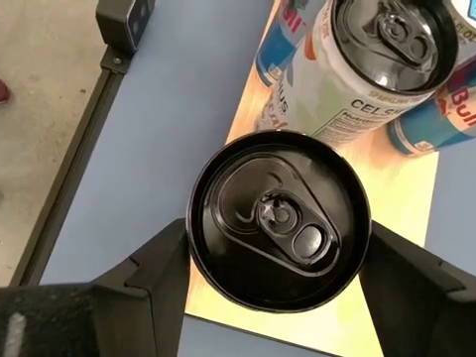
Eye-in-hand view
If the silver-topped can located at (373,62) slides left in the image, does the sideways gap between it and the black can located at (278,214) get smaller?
yes
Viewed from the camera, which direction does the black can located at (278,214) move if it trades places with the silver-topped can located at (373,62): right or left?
right
